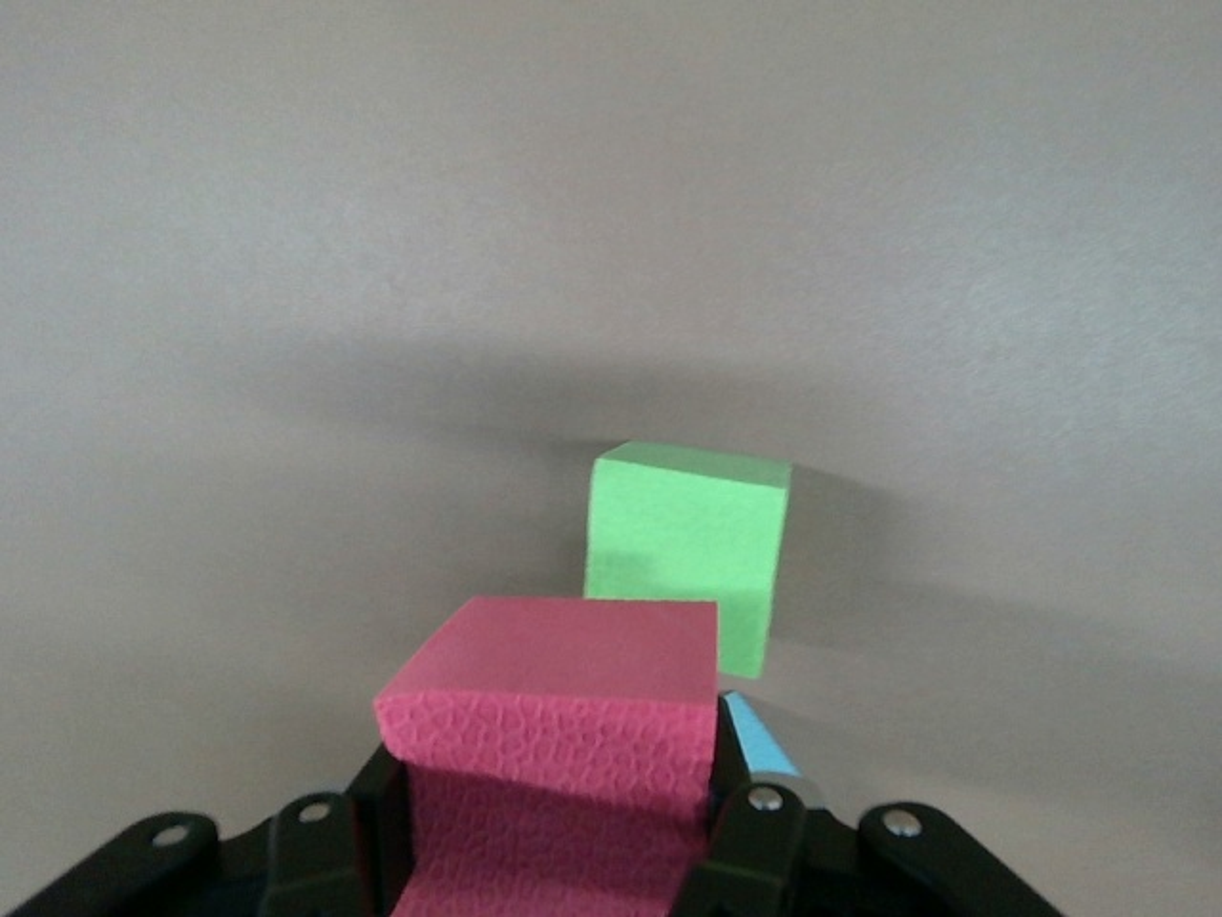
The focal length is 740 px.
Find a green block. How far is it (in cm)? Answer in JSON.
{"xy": [684, 520], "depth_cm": 22.3}
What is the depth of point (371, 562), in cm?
32.0
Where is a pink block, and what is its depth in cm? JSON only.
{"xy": [548, 725], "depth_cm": 12.5}
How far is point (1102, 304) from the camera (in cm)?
23.7
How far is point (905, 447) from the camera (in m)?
0.26
